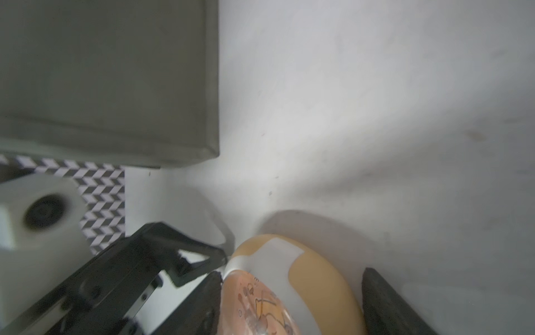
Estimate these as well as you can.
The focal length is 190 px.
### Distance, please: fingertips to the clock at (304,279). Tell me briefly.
From the end effector fingertips to the clock at (304,279) it is 18 millimeters.

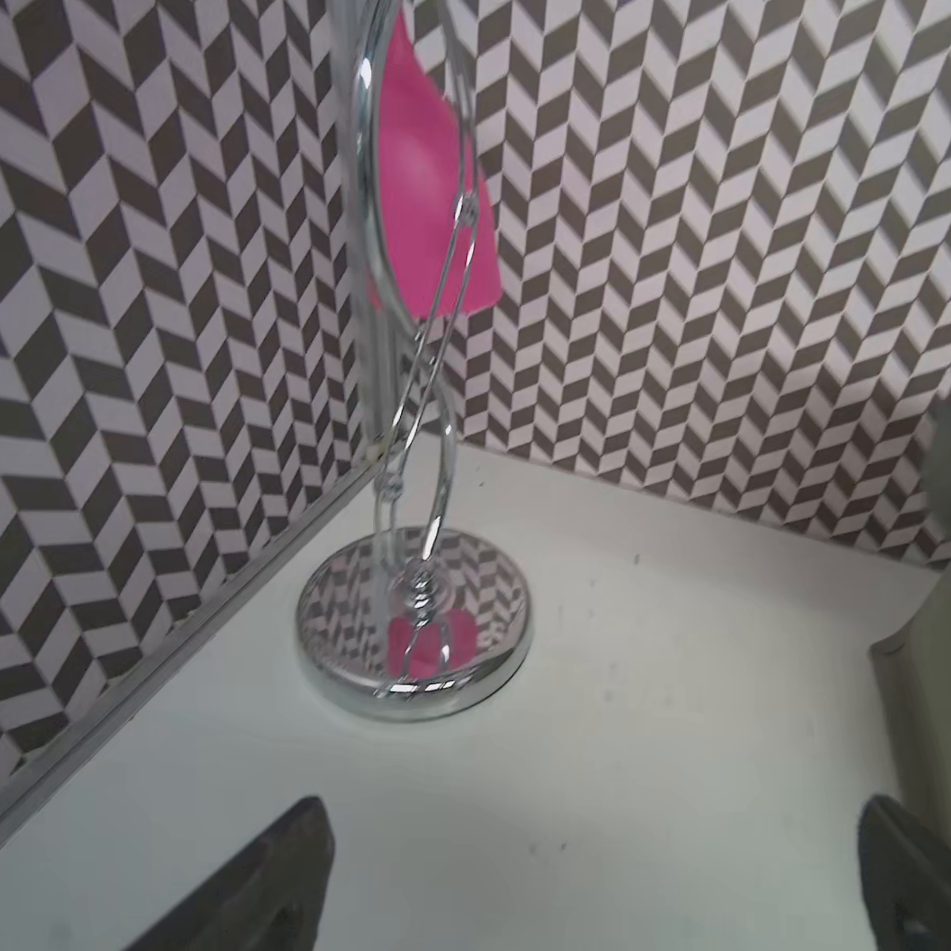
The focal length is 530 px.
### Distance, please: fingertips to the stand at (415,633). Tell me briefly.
From the end effector fingertips to the stand at (415,633) it is 271 millimeters.

